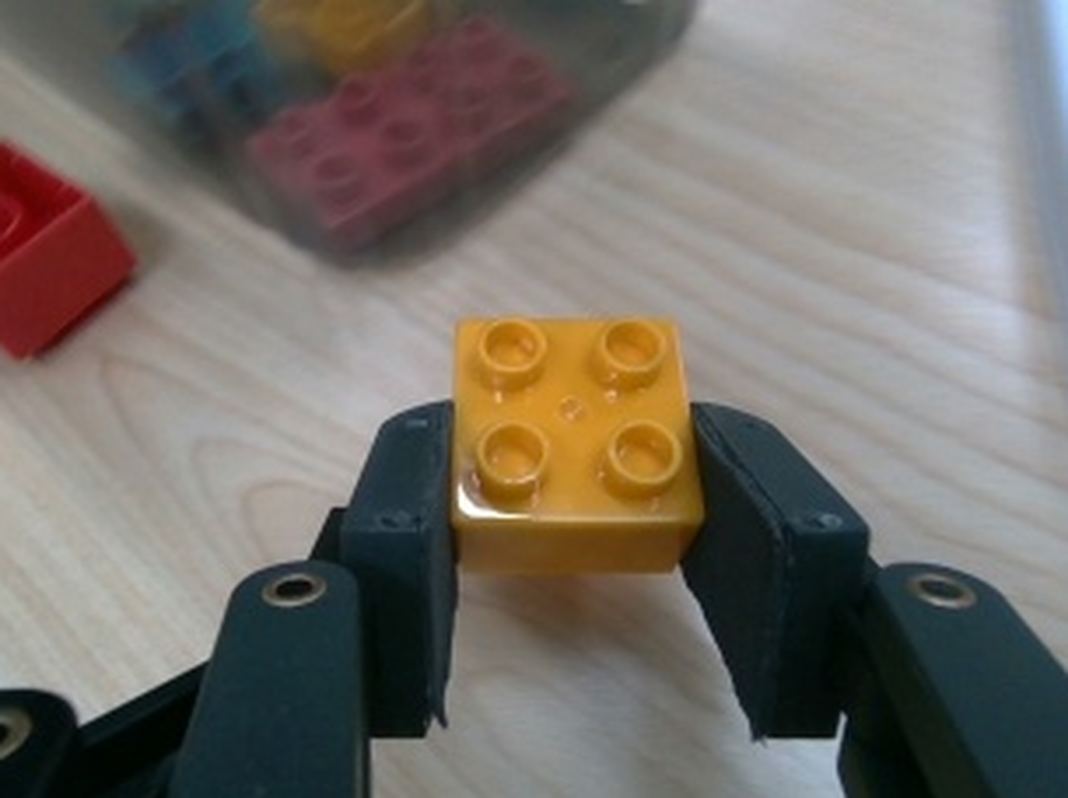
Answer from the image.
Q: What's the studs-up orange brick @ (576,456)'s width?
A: About 1.1 inches.
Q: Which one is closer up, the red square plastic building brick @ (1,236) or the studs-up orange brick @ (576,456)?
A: The studs-up orange brick.
